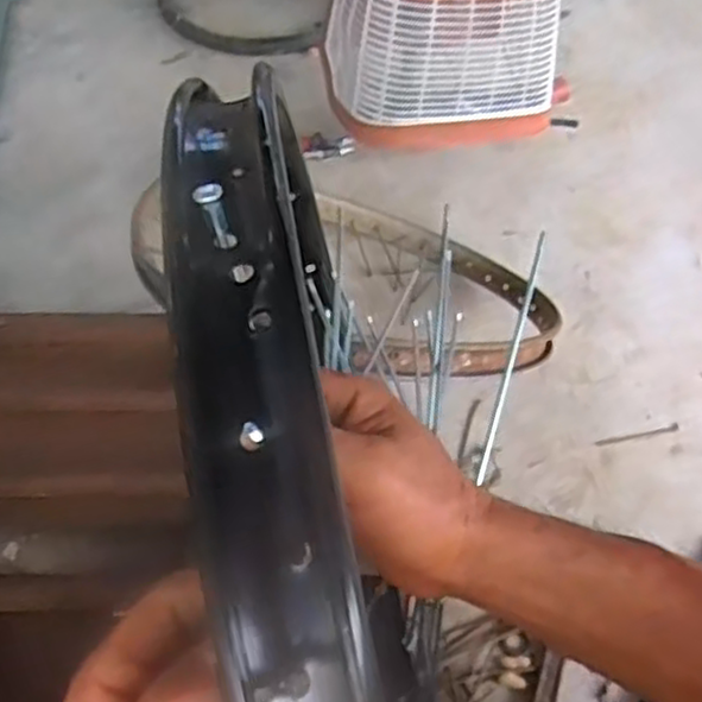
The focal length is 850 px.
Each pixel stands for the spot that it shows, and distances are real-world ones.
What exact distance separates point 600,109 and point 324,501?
1.493 meters

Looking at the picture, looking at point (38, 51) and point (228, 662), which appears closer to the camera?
point (228, 662)

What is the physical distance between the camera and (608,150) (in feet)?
4.942

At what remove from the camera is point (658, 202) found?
1413 millimetres

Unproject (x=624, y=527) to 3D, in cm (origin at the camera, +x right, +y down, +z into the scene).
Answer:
(33.2, 21.5, 101.6)

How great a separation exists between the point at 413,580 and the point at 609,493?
75.4cm

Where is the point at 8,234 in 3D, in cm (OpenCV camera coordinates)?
(-53.7, -18.2, 138.6)

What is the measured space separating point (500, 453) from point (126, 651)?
81.6 cm

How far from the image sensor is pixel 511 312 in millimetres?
1228

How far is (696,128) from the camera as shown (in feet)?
5.179

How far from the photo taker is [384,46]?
3.685ft

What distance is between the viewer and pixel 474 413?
1129mm

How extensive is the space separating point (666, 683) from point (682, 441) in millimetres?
803

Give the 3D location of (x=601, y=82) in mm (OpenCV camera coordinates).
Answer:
(492, -526, 1664)

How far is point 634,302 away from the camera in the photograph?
49.03 inches

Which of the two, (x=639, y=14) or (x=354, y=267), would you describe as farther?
(x=639, y=14)

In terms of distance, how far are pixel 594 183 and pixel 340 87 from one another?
18.39 inches

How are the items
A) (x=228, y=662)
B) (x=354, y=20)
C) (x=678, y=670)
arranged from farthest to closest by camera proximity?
(x=354, y=20) > (x=678, y=670) > (x=228, y=662)

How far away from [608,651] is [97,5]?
1877 millimetres

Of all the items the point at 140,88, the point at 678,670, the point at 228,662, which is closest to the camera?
the point at 228,662

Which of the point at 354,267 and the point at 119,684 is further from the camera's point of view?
the point at 354,267

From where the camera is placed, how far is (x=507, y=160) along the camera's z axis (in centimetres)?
146.4

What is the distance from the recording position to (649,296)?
49.26 inches
